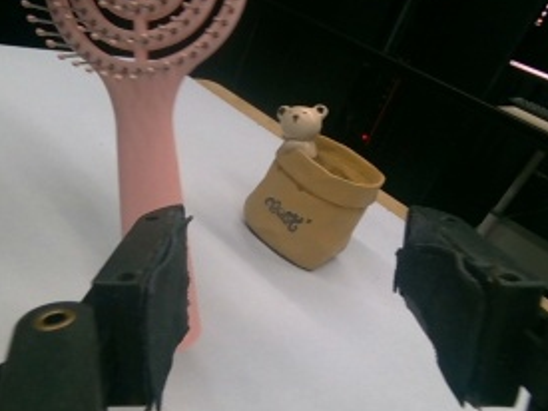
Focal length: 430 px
Query: Which has more distance from the camera: the spot at <421, 100> or the spot at <30, 198>?
Result: the spot at <421, 100>
Query: Give an estimate of the distance between the spot at <339, 324> and the spot at <479, 28>.
Result: 157.6 centimetres
Query: Quick one: depth of the spot at <339, 324>?
Result: 28.3 centimetres
Query: How far does the spot at <279, 392> lie from the point of view of this shot?
Result: 21.9 centimetres
Query: If I drew a straight line from the spot at <30, 198> to the spot at <421, 100>, how long would it be?
Result: 175.2 centimetres
Query: Determine whether the spot at <447, 356> or the spot at <479, 28> is closer to the camera.
Result: the spot at <447, 356>
